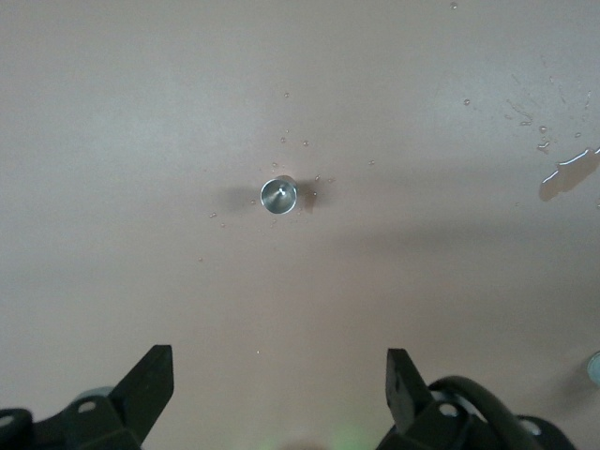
**Question:** Which is nearer to the camera, would you say: the spot at 415,101 or the spot at 426,413?
**Answer:** spot at 426,413

**Question:** Tell me how far into the scene the spot at 399,391 sits, measured from the camera. Report lengths in mm. No need to be exact. Leave out the unit.
**Answer:** 131

**Question:** Give an estimate of the distance between the spot at 388,294 and the spot at 452,412. Report lengths in mm. No need to be exact. Leave out the unit.
**Answer:** 556

**Question:** Which has the lower depth value, the spot at 180,209 or the spot at 452,412?
**Answer:** spot at 452,412

**Question:** If I'm looking through this camera, how far away is the spot at 378,126 (mm)? No need to be exact. Leave out the unit.
**Answer:** 581

**Question:** What is the depth value of the spot at 388,294 (mm)? No need to be exact. Leave out the unit.
**Answer:** 643

**Question:** Estimate how far the spot at 180,209 lies from the spot at 426,413 in the physical scene. Report lengths in mm. No need to be exact. Leave out the unit.
**Answer:** 568

